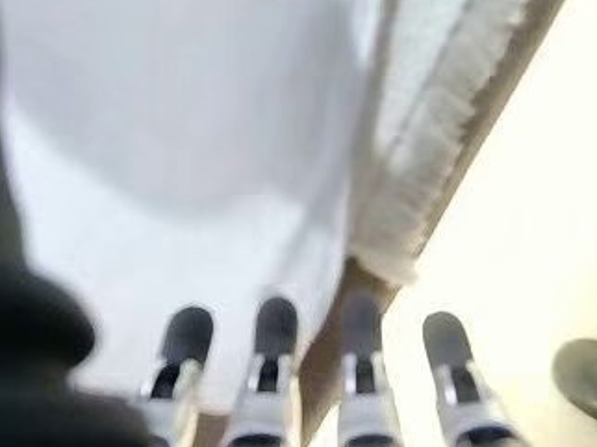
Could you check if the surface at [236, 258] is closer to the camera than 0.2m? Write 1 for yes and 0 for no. 0
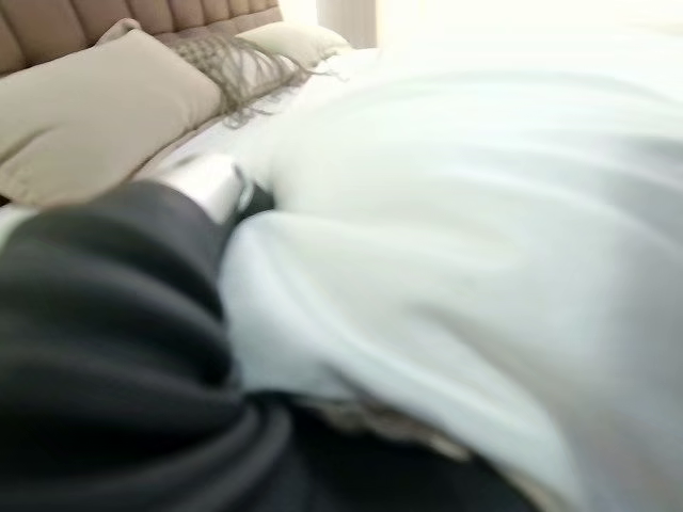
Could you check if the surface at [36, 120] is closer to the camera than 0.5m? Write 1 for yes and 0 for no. 0
